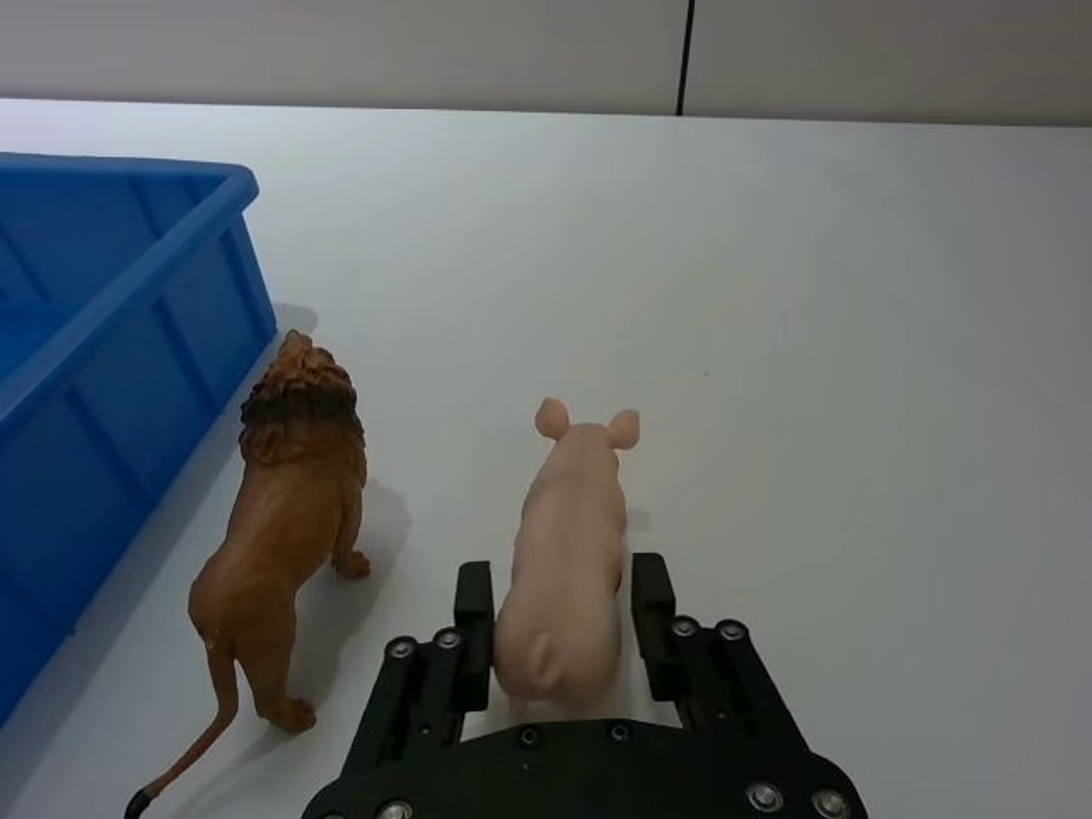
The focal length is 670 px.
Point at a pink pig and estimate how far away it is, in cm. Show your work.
Location: (574, 546)
Opposite edges: (514, 546), (623, 563)
Span in pixels = √((623 - 514)² + (563 - 546)²) = 110 px
Actual span ≈ 2.8 cm
Depth = focal length × actual span / span in pixels = 670 × 2.8 / 110 = 17.1 cm
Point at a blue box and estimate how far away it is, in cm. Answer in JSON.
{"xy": [101, 342], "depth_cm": 19.3}
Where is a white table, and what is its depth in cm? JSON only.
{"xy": [853, 342], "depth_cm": 29.8}
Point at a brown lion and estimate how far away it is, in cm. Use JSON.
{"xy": [289, 529], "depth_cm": 17.0}
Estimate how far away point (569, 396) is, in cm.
27.6
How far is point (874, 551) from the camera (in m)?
0.217
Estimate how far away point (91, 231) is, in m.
0.287
